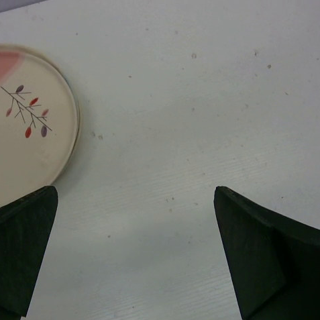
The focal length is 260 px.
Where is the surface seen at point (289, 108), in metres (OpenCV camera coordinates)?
(0.177, -0.071, 0.368)

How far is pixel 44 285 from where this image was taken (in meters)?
0.313

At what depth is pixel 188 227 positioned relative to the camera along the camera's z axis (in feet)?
1.090

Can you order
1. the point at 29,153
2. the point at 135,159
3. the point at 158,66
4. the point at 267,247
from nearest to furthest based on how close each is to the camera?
1. the point at 267,247
2. the point at 29,153
3. the point at 135,159
4. the point at 158,66

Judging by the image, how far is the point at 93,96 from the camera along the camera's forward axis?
0.365m

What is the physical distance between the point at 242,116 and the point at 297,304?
1.037 ft

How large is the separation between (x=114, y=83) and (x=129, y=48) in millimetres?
59

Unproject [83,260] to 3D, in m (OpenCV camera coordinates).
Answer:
(-0.096, 0.125, 0.321)

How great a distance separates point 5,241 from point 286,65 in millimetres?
407

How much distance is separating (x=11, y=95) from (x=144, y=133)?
0.579 feet

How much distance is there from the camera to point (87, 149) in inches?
13.75

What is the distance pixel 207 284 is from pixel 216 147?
172 millimetres

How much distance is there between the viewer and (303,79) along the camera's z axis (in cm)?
37.8

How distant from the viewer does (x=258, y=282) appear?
0.308 feet

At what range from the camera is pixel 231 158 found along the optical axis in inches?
13.85

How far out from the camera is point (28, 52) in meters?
0.333

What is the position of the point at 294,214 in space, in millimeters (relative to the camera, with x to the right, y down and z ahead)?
(170, 70, 339)

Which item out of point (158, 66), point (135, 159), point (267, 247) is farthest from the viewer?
point (158, 66)

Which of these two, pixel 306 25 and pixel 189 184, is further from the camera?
pixel 306 25

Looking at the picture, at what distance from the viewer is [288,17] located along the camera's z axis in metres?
0.397

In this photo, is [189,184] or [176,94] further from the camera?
[176,94]

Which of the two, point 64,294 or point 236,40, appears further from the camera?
point 236,40

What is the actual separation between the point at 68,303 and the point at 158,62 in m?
0.341
